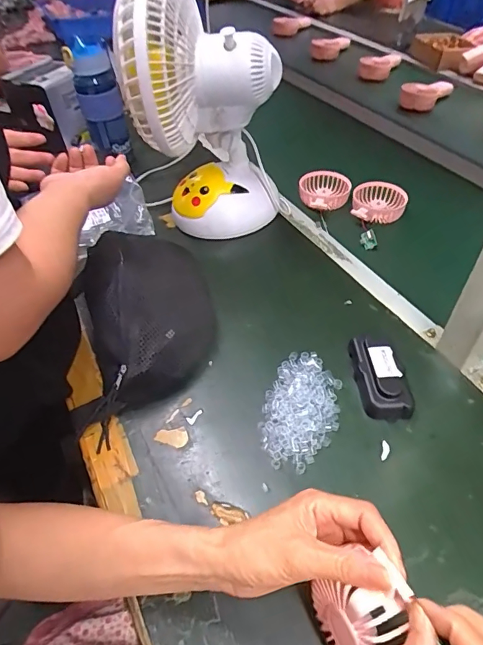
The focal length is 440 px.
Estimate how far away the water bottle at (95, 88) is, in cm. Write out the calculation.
Endpoints: (80, 37), (114, 155)
Real size ≈ 22.1 cm
Apparent size = √((114 − 80)² + (155 − 37)²) = 123 px
Depth = focal length × real size ÷ apparent size = 440 × 22.1 ÷ 123 = 79.1 cm
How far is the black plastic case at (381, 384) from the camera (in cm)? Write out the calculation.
Endpoints: (366, 338), (393, 422)
Real size ≈ 9.7 cm
Apparent size = √((393 − 366)² + (422 − 338)²) = 88 px
Depth = focal length × real size ÷ apparent size = 440 × 9.7 ÷ 88 = 48.5 cm
